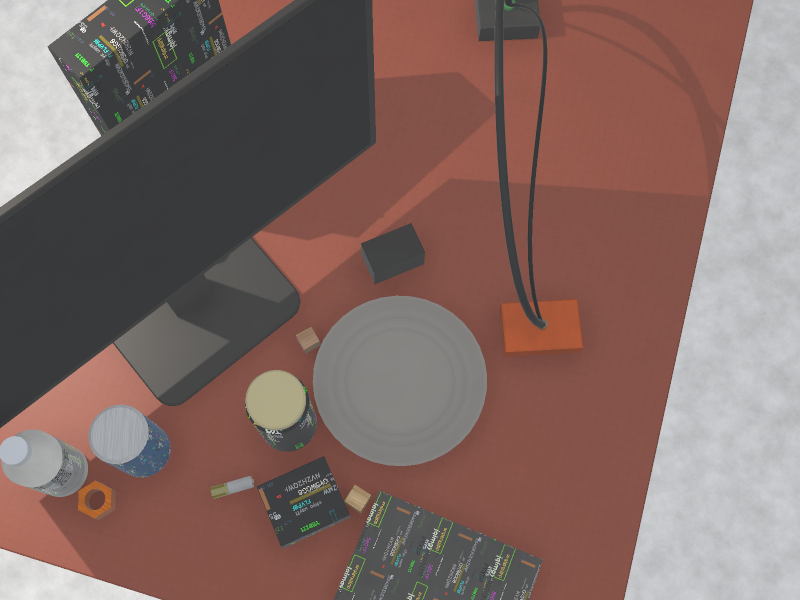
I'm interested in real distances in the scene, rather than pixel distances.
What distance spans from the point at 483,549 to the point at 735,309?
4.058 ft

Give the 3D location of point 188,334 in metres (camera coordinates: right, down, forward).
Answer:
(-0.266, 0.043, 1.217)

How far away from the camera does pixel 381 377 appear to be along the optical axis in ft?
3.965

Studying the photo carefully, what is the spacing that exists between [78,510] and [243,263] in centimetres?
36.1

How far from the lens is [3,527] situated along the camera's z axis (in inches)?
45.37

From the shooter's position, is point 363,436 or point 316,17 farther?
point 363,436

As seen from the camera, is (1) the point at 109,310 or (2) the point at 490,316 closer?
(1) the point at 109,310

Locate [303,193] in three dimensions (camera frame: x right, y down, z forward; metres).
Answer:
(-0.116, -0.128, 1.165)

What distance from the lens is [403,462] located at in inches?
45.73

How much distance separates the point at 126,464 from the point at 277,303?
280mm

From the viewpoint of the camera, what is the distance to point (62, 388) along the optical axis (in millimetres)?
1204

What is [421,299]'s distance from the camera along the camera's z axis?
4.015 ft

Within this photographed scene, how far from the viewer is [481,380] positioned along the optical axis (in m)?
1.194

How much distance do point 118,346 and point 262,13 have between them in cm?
51.6

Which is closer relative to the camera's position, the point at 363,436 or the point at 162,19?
the point at 162,19

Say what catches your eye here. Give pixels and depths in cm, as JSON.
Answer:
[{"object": "plate", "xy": [399, 380], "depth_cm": 120.8}, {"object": "block", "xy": [357, 499], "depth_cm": 114.4}]

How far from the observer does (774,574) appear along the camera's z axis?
6.501ft

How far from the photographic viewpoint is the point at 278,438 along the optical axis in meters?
1.087
